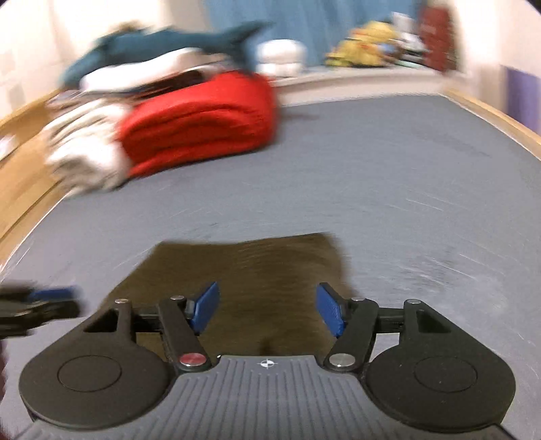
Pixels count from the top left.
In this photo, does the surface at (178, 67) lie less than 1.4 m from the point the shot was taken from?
yep
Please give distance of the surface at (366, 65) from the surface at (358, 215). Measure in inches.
44.0 in
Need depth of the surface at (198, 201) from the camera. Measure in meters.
0.608 m
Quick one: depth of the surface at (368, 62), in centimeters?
106.6 cm
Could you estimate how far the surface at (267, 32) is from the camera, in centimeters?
145.2 cm
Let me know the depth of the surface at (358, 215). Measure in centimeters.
42.0 cm
